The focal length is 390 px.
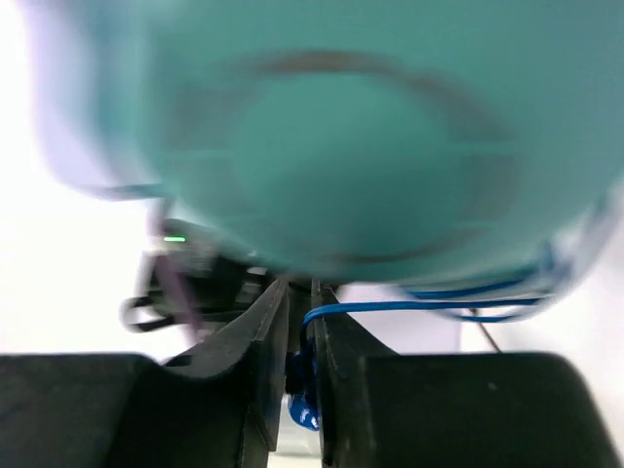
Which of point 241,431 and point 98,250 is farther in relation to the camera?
point 98,250

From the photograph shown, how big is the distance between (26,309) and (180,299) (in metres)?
0.772

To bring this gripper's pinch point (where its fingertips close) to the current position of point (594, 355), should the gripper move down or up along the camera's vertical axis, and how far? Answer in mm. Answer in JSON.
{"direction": "down", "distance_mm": 72}

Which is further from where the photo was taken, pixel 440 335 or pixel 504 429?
pixel 440 335

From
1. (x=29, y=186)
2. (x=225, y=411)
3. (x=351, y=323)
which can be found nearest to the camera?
(x=225, y=411)

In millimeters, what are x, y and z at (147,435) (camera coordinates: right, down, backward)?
(-20, 24, -46)

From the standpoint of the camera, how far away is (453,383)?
1.25 inches

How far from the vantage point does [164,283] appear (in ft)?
0.753

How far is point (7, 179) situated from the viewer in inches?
28.61

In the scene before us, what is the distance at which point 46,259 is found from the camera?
2.493 ft

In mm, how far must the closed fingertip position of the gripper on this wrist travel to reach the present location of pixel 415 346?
666

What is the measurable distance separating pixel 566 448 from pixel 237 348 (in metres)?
0.070

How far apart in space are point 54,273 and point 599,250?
88.0 centimetres

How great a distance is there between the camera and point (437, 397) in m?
0.032

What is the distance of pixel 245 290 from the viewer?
0.244 m

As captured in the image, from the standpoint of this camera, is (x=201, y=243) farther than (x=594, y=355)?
No

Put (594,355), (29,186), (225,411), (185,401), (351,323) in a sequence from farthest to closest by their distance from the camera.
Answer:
(29,186), (594,355), (351,323), (225,411), (185,401)

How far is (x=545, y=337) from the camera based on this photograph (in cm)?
37.6

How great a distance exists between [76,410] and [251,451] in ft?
0.249

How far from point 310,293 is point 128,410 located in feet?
0.627

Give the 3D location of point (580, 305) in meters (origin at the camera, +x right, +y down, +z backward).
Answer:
(0.218, 0.056, -0.312)

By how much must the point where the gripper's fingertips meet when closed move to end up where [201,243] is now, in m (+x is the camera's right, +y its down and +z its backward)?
(-0.062, -0.015, -0.082)

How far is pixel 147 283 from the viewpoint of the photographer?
233 mm

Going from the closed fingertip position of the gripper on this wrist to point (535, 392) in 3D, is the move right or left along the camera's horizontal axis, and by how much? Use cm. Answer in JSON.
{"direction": "right", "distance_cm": 2.3}

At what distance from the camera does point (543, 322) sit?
0.381 m

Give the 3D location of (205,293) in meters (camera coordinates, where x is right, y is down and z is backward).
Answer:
(-0.067, 0.035, -0.239)
